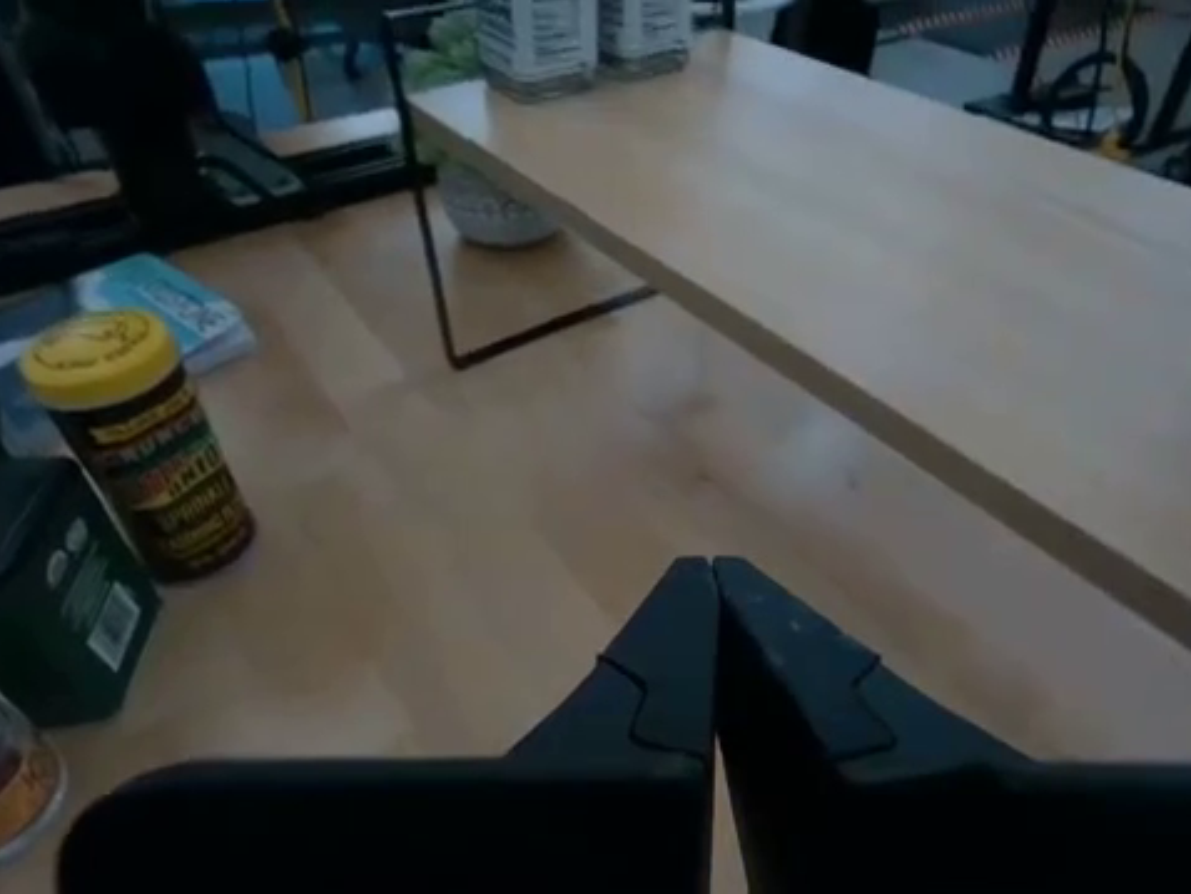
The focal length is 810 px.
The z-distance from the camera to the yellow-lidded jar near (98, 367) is 28 centimetres.
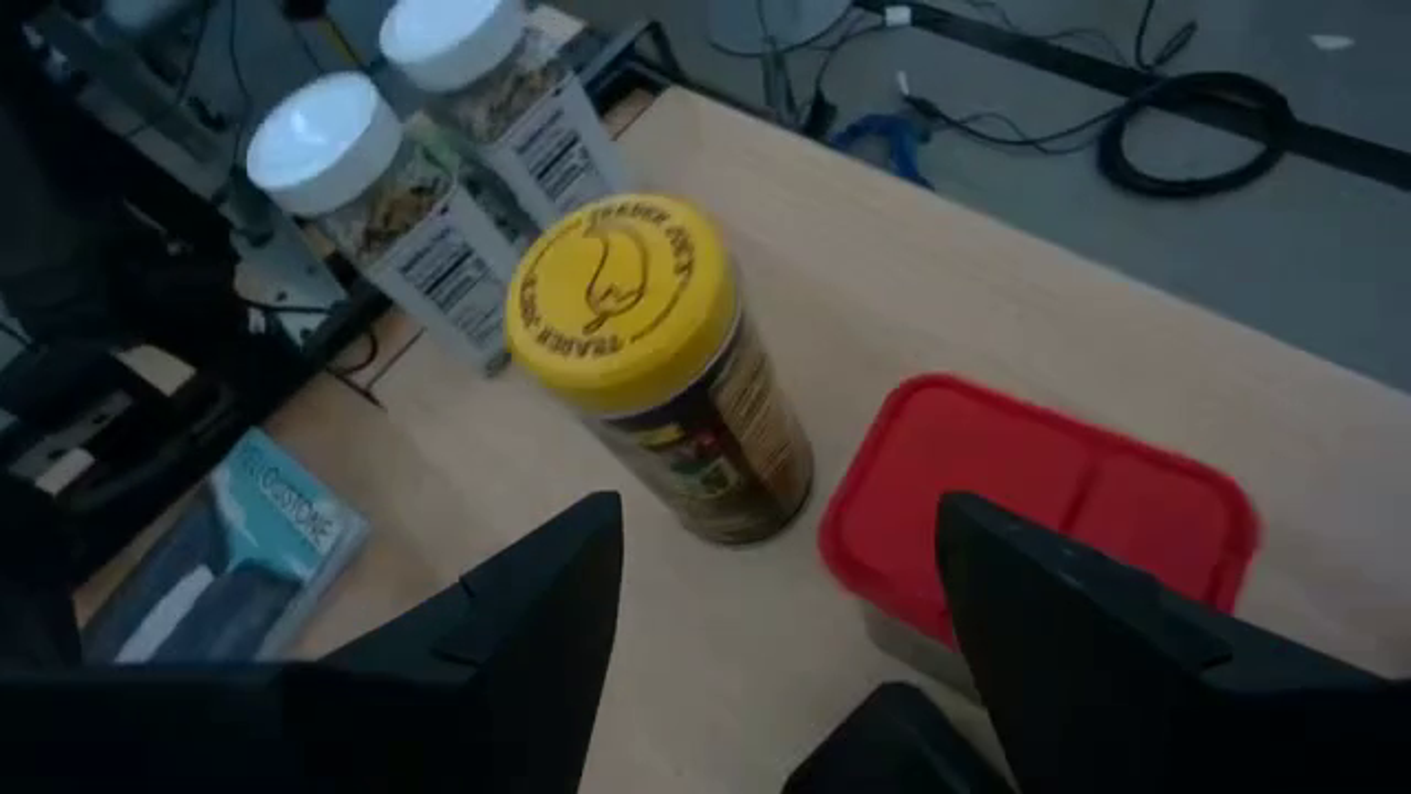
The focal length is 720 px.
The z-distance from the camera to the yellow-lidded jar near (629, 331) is 14 centimetres.
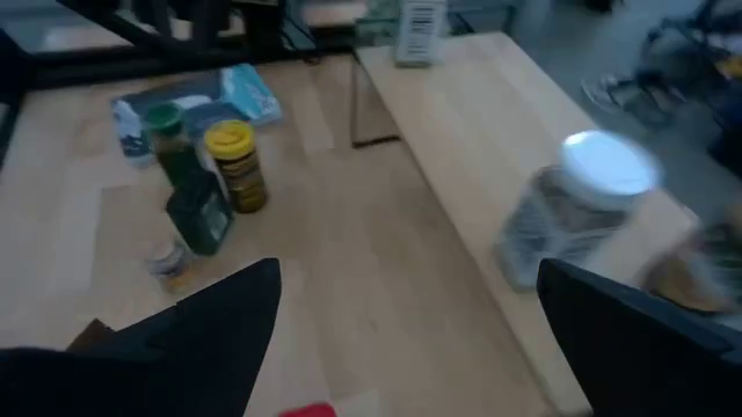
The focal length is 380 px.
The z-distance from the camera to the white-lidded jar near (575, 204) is 19 centimetres.
